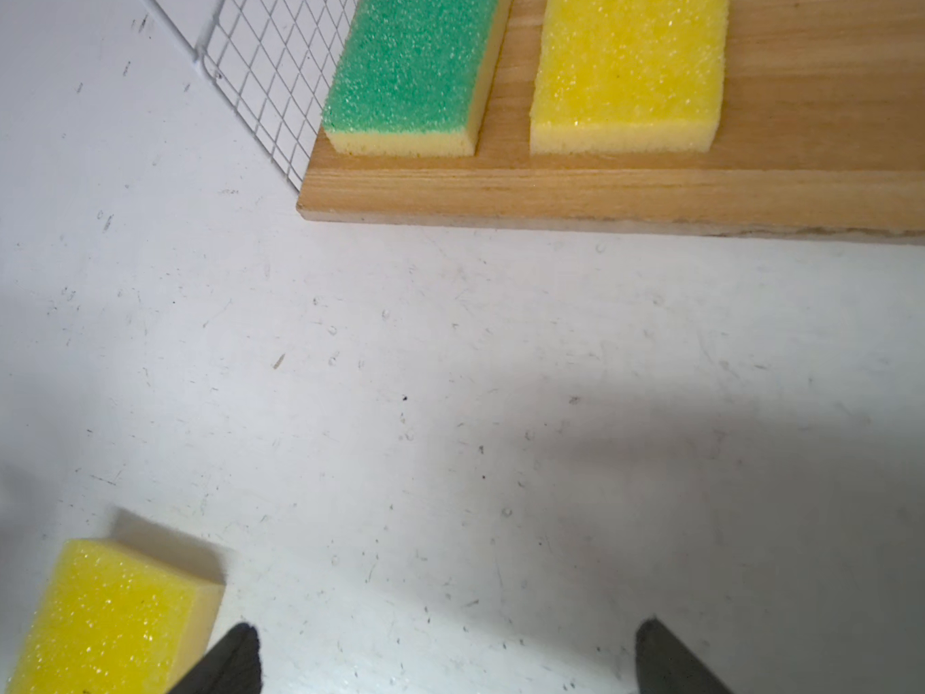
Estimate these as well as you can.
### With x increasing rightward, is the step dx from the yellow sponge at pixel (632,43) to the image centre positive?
no

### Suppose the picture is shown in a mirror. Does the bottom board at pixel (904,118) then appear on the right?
no

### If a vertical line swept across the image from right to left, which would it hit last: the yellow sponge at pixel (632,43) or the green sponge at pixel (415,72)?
the green sponge

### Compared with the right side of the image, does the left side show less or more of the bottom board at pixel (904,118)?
less

